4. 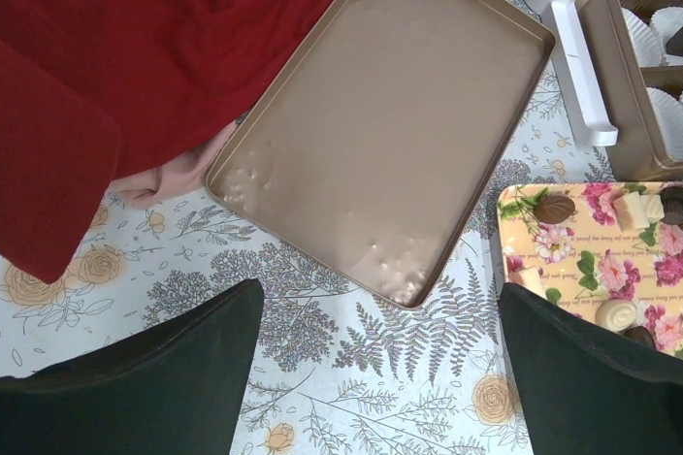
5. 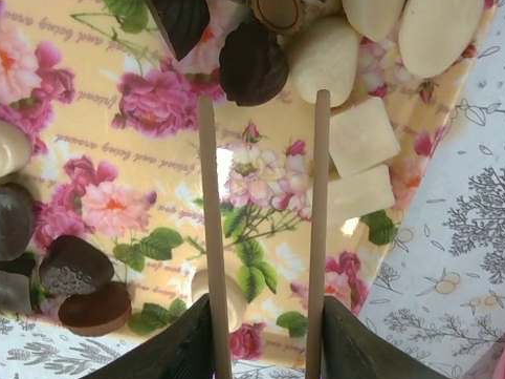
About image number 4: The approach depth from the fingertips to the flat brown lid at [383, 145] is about 0.221 m.
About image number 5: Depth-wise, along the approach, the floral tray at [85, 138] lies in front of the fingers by 0.081 m.
